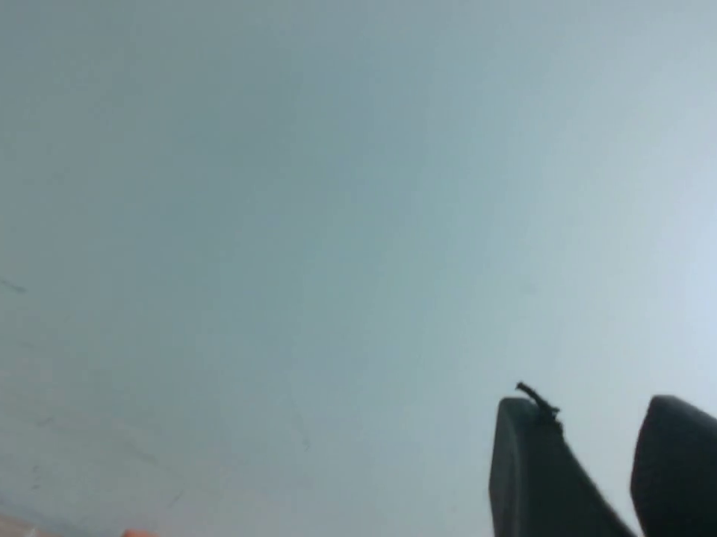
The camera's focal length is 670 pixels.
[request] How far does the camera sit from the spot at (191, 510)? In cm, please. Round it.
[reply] ~71 cm.
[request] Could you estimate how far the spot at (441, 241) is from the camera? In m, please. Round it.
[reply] ~0.72 m.
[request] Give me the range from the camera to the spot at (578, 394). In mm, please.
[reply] ~763 mm.
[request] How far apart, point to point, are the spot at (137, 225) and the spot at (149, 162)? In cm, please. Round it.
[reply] ~6 cm.
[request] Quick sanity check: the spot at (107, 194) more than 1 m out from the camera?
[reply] No.
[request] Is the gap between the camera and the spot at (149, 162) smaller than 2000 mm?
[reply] Yes.
